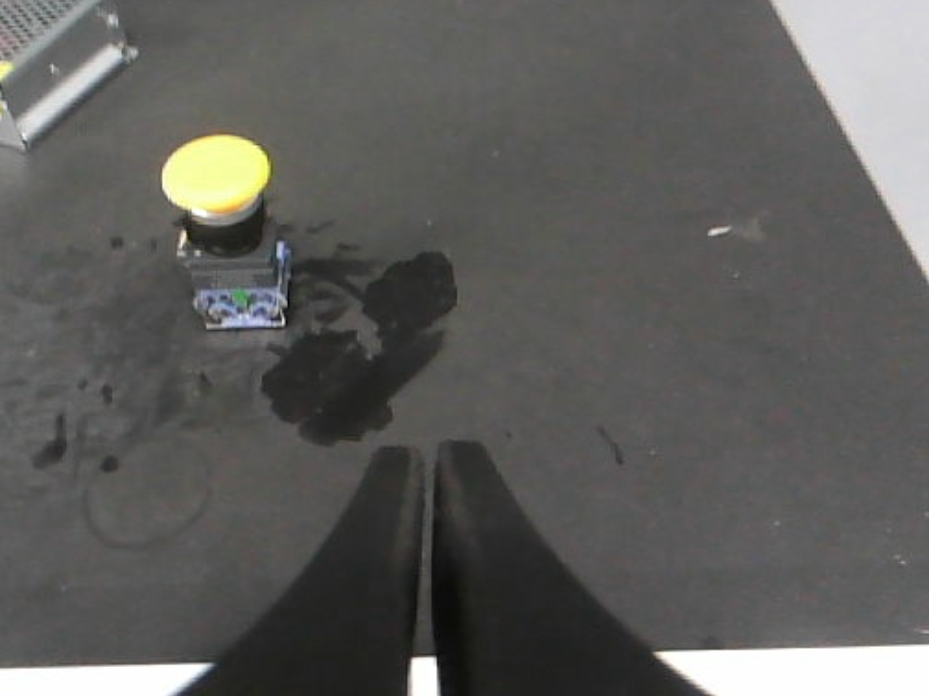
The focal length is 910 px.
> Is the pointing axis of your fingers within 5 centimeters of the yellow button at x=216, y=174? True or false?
false
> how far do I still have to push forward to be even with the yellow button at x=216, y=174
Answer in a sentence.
The approach-axis offset between the TCP and the yellow button at x=216, y=174 is 223 millimeters.
